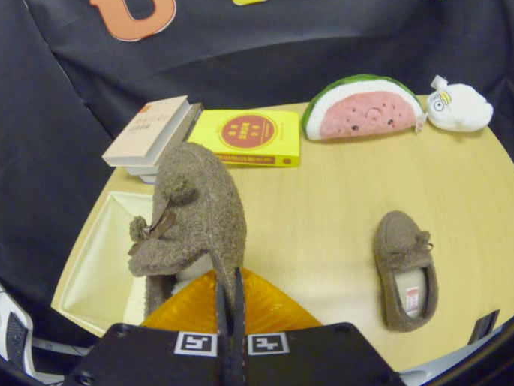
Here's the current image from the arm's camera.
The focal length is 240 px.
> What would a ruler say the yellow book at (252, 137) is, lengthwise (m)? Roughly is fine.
0.27 m
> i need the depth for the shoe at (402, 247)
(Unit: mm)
252 mm
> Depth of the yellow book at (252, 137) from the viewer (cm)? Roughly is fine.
57 cm
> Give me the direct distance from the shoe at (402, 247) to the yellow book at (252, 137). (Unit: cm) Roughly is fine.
42 cm
